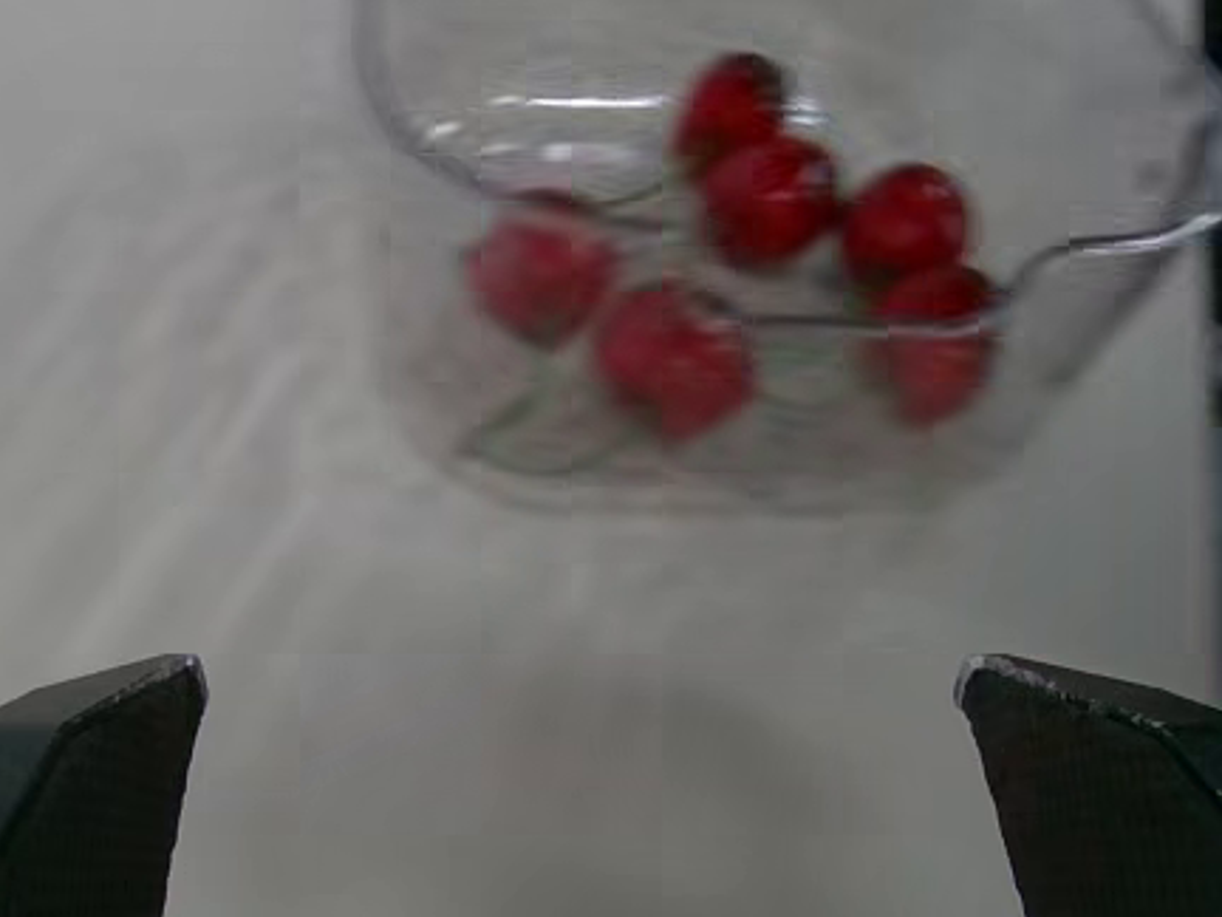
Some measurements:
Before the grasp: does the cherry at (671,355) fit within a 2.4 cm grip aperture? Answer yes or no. no
